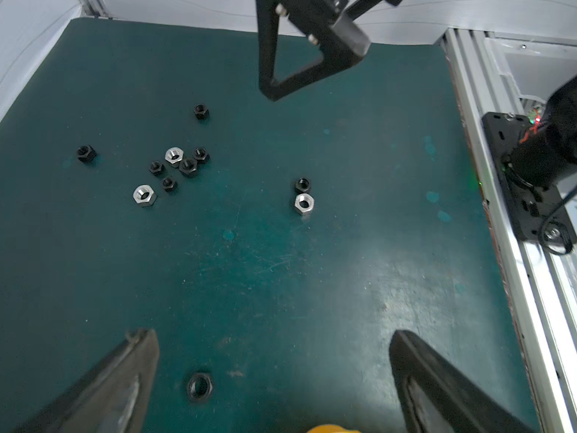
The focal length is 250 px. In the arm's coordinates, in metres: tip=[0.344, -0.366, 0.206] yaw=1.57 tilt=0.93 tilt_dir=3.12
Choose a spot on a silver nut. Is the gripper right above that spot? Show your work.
Silver nut: at (145, 197)
Going straight down, the gripper lands at: (269, 338)
Offset right in the picture ≈ -0.163 m
Offset up in the picture ≈ 0.155 m
Picture right, in the arm's axes = (cos(yaw), sin(yaw)) = (cos(1.57), sin(1.57)) = (0.001, 1.000)
Picture up, in the arm's axes = (-sin(yaw), cos(yaw)) = (-1.000, 0.001)
Move = offset right * picture right + offset up * picture up = -0.163 * (0.001, 1.000) + 0.155 * (-1.000, 0.001) = (-0.155, -0.163) m
Target = tip + move = (0.344, -0.366) + (-0.155, -0.163) = (0.189, -0.529) m
Distance to move = sqrt((-0.155)^2 + (-0.163)^2) = 0.225 m
Lined up (within 0.02 m)? 0.225 >= 0.02, so no
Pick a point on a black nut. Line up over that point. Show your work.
Black nut: at (85, 152)
Going straight down, the gripper lands at: (269, 338)
Offset right in the picture ≈ -0.255 m
Offset up in the picture ≈ 0.217 m
Picture right, in the arm's axes = (cos(yaw), sin(yaw)) = (cos(1.57), sin(1.57)) = (0.001, 1.000)
Picture up, in the arm's axes = (-sin(yaw), cos(yaw)) = (-1.000, 0.001)
Move = offset right * picture right + offset up * picture up = -0.255 * (0.001, 1.000) + 0.217 * (-1.000, 0.001) = (-0.217, -0.255) m
Target = tip + move = (0.344, -0.366) + (-0.217, -0.255) = (0.127, -0.621) m
Distance to move = sqrt((-0.217)^2 + (-0.255)^2) = 0.335 m
Lined up to begin with (within 0.02 m)? 0.335 >= 0.02, so no
